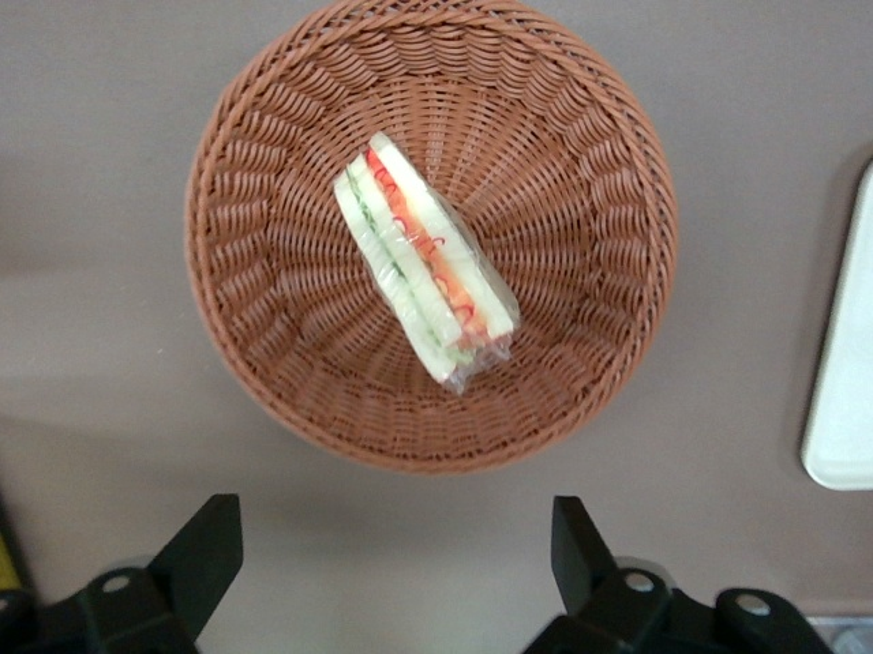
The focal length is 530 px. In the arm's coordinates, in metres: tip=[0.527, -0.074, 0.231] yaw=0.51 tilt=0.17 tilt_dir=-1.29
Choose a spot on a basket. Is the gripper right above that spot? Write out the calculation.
Basket: at (273, 368)
Where the gripper would land: (422, 372)
Error right in the picture ≈ -0.107 m
Error up in the picture ≈ -0.036 m
Picture right, in the arm's axes = (cos(yaw), sin(yaw)) = (cos(0.51), sin(0.51)) = (0.873, 0.488)
Picture up, in the arm's axes = (-sin(yaw), cos(yaw)) = (-0.488, 0.873)
Move = error right * picture right + error up * picture up = -0.107 * (0.873, 0.488) + (-0.036) * (-0.488, 0.873) = (-0.076, -0.084) m
Goal = tip + move = (0.527, -0.074) + (-0.076, -0.084) = (0.451, -0.158) m
Distance to move = sqrt((-0.076)^2 + (-0.084)^2) = 0.113 m
Lined up (within 0.02 m)? 0.113 >= 0.02, so no
